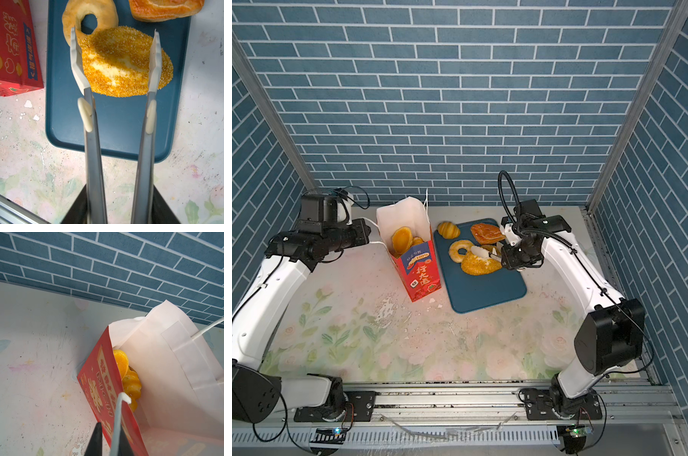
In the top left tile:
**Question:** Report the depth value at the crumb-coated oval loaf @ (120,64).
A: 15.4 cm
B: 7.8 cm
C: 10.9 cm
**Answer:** A

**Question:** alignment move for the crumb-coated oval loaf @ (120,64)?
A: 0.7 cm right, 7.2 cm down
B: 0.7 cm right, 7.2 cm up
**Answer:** B

